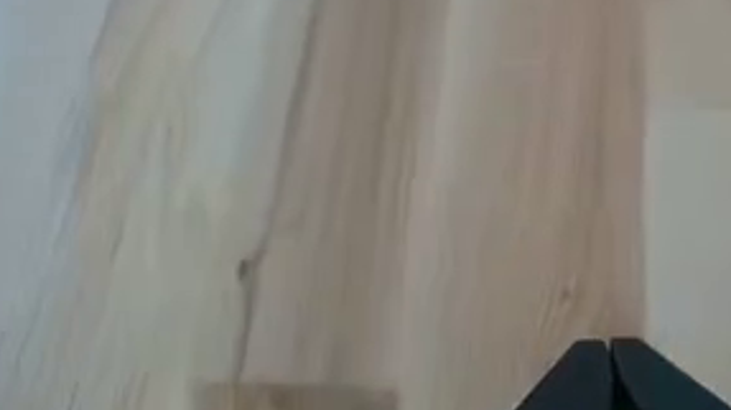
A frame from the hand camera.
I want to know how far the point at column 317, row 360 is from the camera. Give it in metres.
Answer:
0.158
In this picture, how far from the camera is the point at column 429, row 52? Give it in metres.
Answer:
0.185
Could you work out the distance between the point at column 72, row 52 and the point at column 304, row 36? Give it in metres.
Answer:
0.059
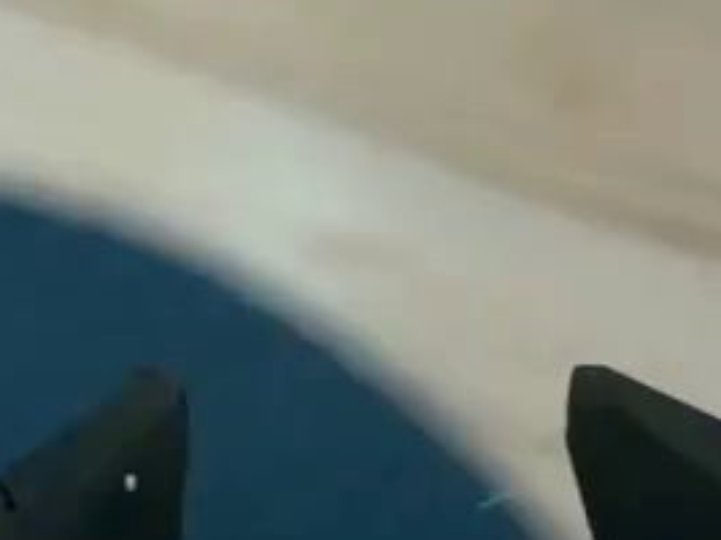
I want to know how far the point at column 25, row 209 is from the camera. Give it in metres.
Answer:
0.168
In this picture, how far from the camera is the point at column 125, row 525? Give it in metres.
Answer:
0.079
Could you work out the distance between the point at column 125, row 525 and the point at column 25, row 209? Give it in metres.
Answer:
0.106
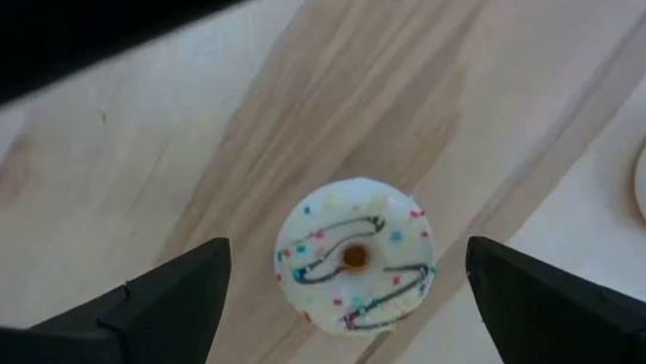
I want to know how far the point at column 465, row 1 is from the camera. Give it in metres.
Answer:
0.122
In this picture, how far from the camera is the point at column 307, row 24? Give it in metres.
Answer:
0.120
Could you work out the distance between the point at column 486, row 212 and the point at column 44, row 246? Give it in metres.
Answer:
0.151
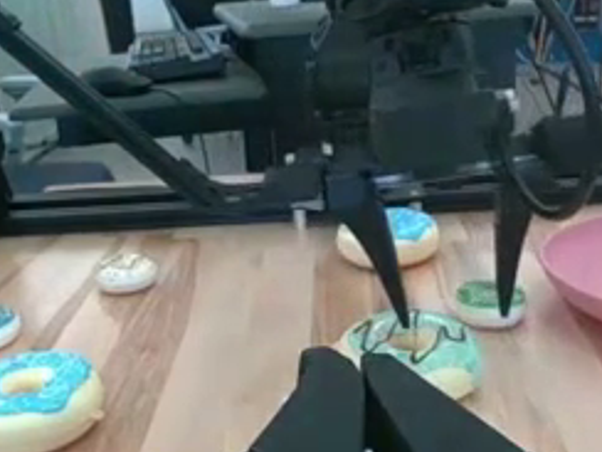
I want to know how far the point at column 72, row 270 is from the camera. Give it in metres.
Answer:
0.671
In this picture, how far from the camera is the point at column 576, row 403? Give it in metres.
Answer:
0.431
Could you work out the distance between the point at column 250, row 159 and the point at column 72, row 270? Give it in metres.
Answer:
0.528
